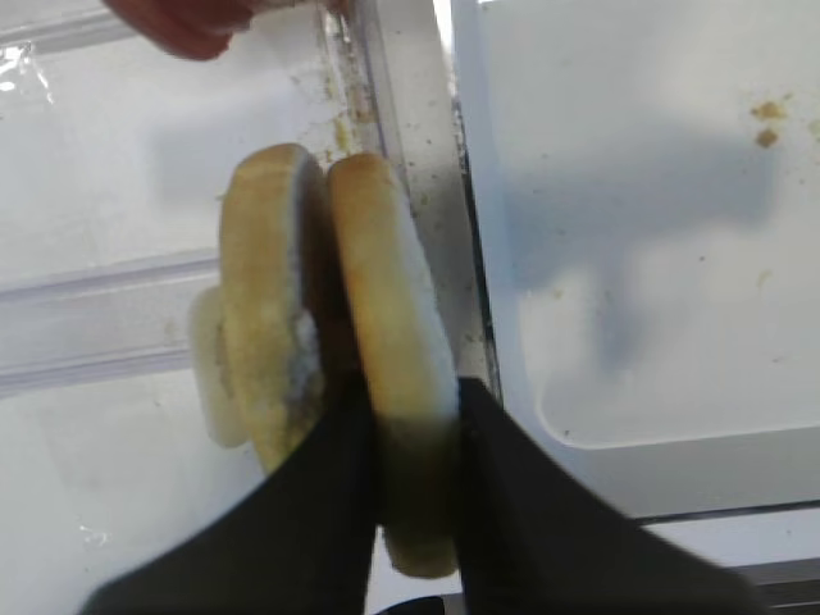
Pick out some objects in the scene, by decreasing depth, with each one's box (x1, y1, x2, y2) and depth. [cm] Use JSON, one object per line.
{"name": "white plastic tray", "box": [0, 5, 355, 391], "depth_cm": 19.1}
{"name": "clear plastic container", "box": [0, 0, 378, 615], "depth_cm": 19.0}
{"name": "white plastic tray", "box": [454, 0, 820, 516], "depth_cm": 17.8}

